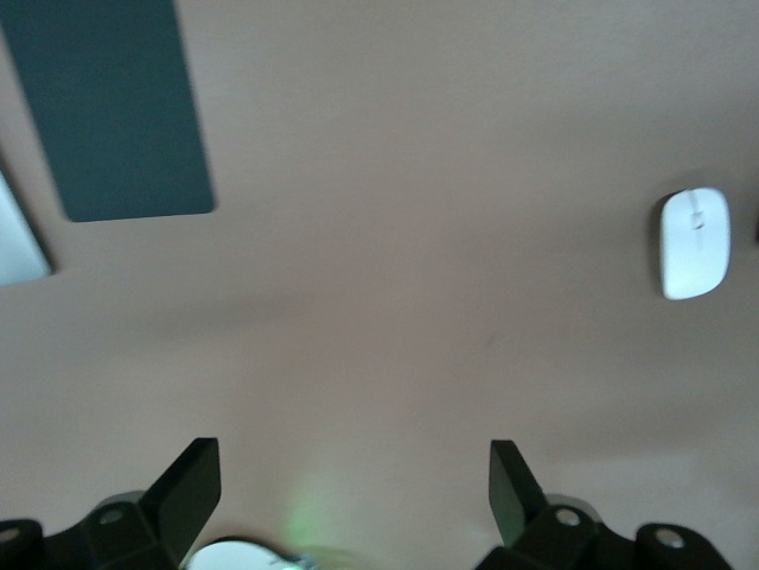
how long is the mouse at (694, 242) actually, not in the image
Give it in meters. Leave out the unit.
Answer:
0.108
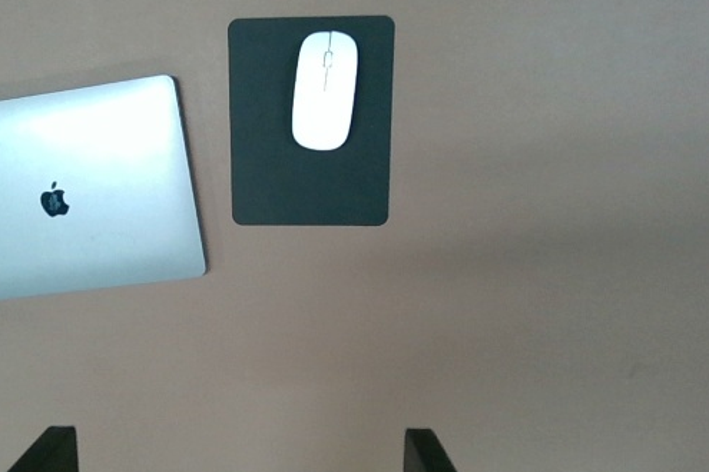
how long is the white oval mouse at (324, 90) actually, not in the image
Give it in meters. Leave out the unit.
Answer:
0.111
